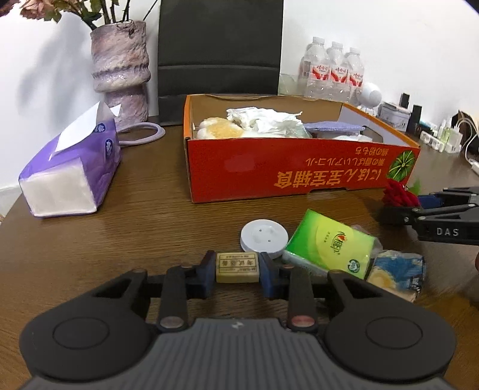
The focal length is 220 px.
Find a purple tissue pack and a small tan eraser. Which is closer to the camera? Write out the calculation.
Purple tissue pack: pixel (69, 176), depth ≈ 17.7 cm
Small tan eraser: pixel (235, 267), depth ≈ 14.0 cm
Comparison: 14.0 < 17.7
Closer to the camera: small tan eraser
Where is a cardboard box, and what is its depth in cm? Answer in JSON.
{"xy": [232, 168], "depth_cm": 21.1}
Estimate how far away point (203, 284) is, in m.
0.10
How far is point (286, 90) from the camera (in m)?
0.53
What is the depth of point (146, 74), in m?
0.39
